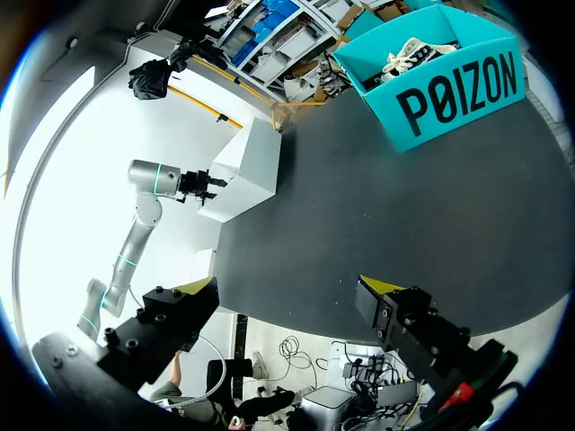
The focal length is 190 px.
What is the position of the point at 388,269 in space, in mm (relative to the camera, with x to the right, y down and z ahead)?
(163, 91, 268)

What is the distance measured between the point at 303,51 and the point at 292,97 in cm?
75.2

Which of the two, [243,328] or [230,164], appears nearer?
[230,164]

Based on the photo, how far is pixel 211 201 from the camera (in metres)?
0.640

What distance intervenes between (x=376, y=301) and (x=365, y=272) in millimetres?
243

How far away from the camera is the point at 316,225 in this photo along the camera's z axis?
423 mm

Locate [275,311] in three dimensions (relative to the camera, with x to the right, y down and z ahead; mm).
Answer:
(-32, 237, 419)

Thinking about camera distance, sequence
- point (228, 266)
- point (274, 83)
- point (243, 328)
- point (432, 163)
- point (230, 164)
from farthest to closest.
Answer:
1. point (274, 83)
2. point (243, 328)
3. point (230, 164)
4. point (228, 266)
5. point (432, 163)

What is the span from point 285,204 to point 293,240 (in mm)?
125

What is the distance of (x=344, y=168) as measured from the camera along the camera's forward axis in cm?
41.8

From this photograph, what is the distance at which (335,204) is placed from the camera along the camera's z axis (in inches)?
15.91

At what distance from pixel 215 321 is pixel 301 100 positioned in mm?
2833

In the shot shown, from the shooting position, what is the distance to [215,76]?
173.6cm

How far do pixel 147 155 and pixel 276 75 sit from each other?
1.738 metres

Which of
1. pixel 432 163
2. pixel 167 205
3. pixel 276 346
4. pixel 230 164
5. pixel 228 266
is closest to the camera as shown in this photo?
pixel 432 163

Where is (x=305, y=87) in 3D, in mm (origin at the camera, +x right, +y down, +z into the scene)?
(228, -1656, 2074)

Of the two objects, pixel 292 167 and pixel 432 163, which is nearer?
pixel 432 163

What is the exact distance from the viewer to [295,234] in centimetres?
46.5

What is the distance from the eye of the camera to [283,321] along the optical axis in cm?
39.1

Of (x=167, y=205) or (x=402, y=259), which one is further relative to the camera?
(x=167, y=205)

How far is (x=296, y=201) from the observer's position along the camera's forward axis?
507mm

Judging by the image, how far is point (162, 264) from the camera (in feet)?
4.214

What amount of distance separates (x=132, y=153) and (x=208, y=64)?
1251 mm
